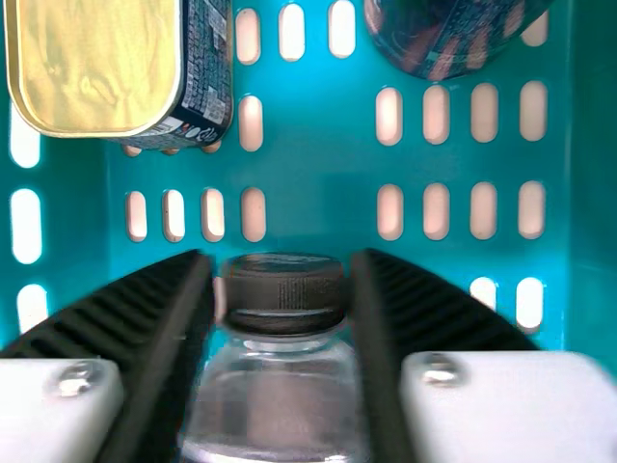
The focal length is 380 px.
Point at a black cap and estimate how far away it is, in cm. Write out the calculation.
Position in the image: (281, 293)
Edges: (227, 294), (342, 294)
Span in the image = 342 - 227 = 115 px
Physical span ≈ 3.3 cm
Depth = focal length * physical span / span in the image = 380 * 3.3 / 115 = 10.9 cm
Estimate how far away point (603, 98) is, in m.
0.126
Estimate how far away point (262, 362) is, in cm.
10.6
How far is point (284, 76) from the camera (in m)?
0.154
